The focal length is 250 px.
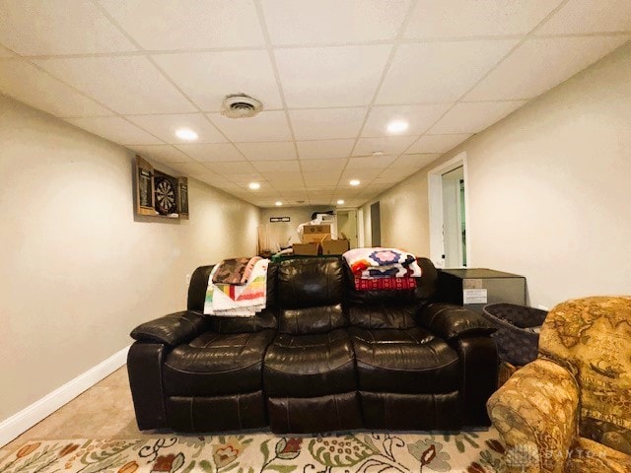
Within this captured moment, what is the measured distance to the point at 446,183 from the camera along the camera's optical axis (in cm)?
373

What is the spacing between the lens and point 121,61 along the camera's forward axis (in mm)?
1381

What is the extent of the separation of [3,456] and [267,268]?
191 cm

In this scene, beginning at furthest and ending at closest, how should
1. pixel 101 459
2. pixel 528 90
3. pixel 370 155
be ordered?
pixel 370 155, pixel 528 90, pixel 101 459

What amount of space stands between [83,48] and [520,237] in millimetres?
3166

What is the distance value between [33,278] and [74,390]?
3.24 ft

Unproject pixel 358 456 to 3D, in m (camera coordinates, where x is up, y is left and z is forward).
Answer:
(-1.23, -0.24, 1.40)

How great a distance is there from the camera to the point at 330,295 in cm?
209

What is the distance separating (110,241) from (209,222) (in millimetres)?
2214

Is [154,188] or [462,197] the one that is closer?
[154,188]

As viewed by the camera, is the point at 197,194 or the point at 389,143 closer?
the point at 389,143

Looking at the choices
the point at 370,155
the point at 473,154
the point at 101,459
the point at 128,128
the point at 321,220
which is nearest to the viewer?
the point at 101,459

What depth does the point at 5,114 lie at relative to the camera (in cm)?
168

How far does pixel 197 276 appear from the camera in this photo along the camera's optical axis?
2184mm

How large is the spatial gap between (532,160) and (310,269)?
1959 mm

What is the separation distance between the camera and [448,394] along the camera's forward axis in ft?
4.89

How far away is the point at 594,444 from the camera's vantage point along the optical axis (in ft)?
3.04

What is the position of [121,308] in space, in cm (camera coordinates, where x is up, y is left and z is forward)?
(-75, 201, 260)

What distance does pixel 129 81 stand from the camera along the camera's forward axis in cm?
155

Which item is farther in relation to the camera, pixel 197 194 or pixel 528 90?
pixel 197 194

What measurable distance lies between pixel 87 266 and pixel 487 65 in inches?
134

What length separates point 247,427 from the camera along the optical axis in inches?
60.6

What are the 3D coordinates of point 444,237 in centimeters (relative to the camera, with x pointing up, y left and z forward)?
(-2, -189, 368)
